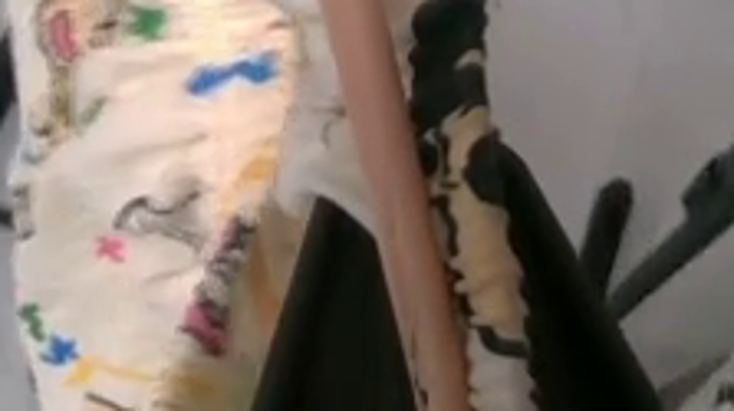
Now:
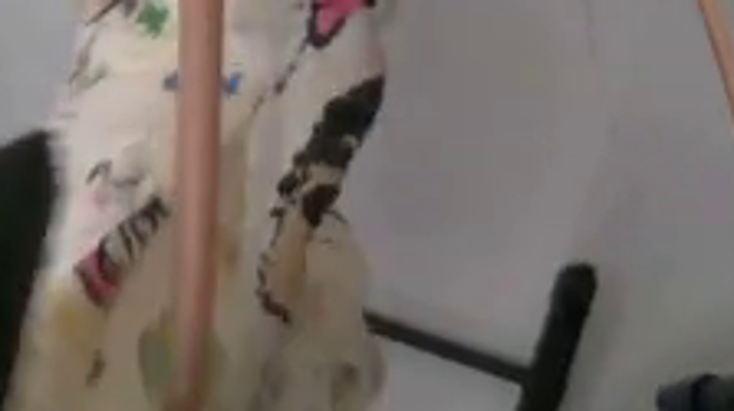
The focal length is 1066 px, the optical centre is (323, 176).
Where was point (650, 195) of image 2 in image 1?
[681, 125]
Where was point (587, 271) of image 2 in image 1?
[624, 186]
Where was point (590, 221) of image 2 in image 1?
[626, 148]
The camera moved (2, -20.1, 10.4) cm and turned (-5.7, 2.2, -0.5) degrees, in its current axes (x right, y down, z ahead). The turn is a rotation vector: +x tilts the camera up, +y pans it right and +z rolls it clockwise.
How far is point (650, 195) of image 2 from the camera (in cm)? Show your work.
In image 1: (681, 125)
Lens distortion: small
Without the rotation = (681, 125) rotated by (5.7, -2.2, 0.5) degrees = (640, 22)
Shift in y = 22 − 195 = -173 px
Pixels from centre = 22 − 176 = -154 px
Depth = (focal length × move down − pixels from centre × move ahead) ÷ shift = (1066 × (-20.1) − (-154) × 10.4) ÷ (-173) = (-21426.6 − (-1601.6)) ÷ (-173) = -19825 ÷ (-173) = 114.6 cm
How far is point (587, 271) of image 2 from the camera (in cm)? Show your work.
In image 1: (624, 186)
Lens distortion: small
Without the rotation = (624, 186) rotated by (5.7, -2.2, 0.5) degrees = (582, 83)
Shift in y = 83 − 271 = -188 px
Pixels from centre = 83 − 176 = -93 px
Depth = (focal length × move down − pixels from centre × move ahead) ÷ shift = (1066 × (-20.1) − (-93) × 10.4) ÷ (-188) = (-21426.6 − (-967.2)) ÷ (-188) = -20459.4 ÷ (-188) = 108.8 cm
